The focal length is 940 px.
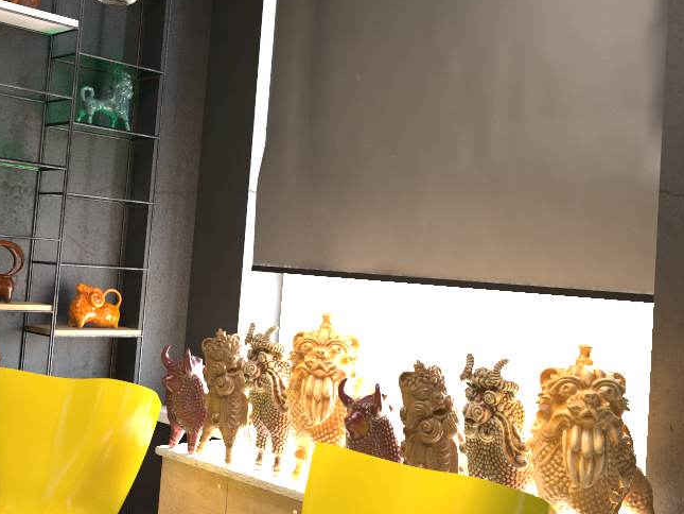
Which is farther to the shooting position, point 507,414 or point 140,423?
point 140,423

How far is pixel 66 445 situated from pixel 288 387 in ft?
2.67

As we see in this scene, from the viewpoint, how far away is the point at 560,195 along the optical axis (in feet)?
11.4

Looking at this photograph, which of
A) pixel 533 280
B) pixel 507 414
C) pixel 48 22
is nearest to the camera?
pixel 507 414

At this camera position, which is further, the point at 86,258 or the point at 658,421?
the point at 86,258

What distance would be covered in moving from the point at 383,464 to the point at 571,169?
1.55 m

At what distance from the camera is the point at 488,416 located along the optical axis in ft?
9.46

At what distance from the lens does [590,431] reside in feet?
8.54

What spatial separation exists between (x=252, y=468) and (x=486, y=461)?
46.4 inches

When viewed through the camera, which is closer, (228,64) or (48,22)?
(48,22)

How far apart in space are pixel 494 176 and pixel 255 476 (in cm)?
149

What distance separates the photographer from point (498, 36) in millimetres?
3733

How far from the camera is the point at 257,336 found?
367 cm

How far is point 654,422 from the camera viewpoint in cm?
296

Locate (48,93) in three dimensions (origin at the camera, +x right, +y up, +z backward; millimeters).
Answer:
(-1365, 758, -4358)

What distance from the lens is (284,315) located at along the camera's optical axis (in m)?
4.95

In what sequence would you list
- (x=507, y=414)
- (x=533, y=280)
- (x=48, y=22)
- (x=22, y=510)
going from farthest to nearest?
1. (x=48, y=22)
2. (x=533, y=280)
3. (x=22, y=510)
4. (x=507, y=414)

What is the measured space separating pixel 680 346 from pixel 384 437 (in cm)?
101

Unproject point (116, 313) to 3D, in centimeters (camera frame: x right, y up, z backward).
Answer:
(-113, -28, -475)

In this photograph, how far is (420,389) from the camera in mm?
3060

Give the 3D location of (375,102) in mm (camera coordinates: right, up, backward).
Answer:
(152, 692, -4174)

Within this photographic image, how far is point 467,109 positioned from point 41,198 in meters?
2.18

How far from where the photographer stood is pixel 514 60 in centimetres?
367
